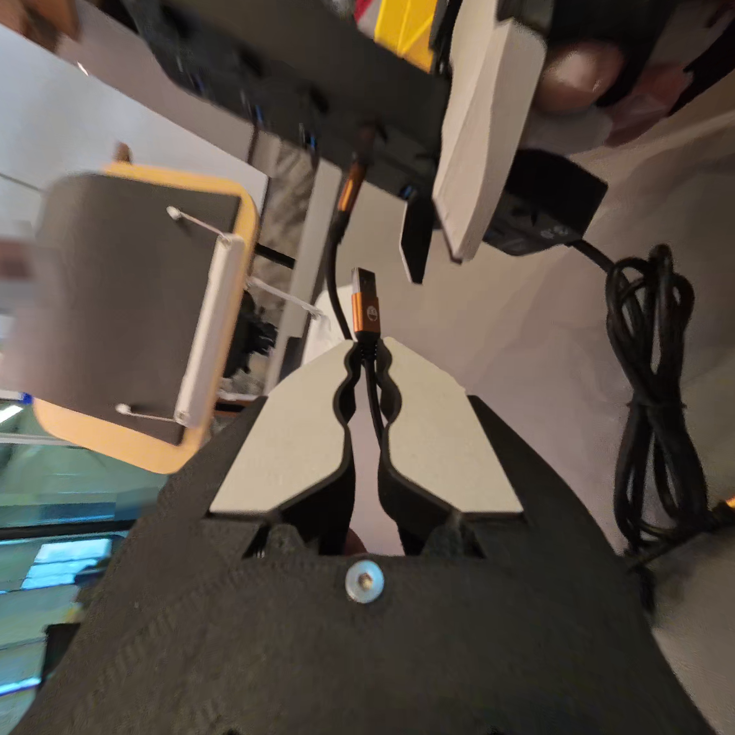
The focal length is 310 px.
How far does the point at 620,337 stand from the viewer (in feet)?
0.408

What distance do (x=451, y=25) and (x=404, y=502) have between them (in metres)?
0.183

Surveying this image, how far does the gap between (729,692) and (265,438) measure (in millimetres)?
210

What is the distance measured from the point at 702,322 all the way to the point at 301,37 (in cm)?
20.8

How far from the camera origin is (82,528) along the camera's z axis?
53.89 inches

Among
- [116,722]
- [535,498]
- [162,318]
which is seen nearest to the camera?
[116,722]

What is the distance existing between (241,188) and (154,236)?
0.119 metres

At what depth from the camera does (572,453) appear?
0.608ft

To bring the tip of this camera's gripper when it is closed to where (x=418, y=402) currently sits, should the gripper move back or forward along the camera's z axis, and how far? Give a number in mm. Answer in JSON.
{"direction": "back", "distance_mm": 52}

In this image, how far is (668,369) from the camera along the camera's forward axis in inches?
4.66

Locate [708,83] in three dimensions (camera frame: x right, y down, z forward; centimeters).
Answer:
(14.6, -12.2, 13.2)

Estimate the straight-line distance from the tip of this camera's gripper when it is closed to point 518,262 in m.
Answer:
0.168

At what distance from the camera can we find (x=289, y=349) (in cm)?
61.1

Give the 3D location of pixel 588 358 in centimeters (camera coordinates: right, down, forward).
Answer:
(13.5, -0.5, 18.8)

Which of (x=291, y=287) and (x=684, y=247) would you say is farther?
(x=291, y=287)

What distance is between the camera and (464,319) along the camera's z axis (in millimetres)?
273

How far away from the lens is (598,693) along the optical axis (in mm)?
39

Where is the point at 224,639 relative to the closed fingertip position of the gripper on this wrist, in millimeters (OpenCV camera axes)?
(-20, 48, -100)

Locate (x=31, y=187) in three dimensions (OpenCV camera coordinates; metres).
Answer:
(-3.488, -1.872, 3.198)

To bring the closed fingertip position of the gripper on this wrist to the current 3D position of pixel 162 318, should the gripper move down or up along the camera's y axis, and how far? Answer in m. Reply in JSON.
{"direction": "up", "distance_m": 0.046}

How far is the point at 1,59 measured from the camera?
2974 millimetres

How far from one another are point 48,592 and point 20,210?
511.8cm

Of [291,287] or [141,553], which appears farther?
[291,287]

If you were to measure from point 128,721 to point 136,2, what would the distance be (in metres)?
0.160

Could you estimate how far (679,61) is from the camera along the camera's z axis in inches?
4.79

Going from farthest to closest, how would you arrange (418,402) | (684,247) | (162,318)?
(162,318), (684,247), (418,402)
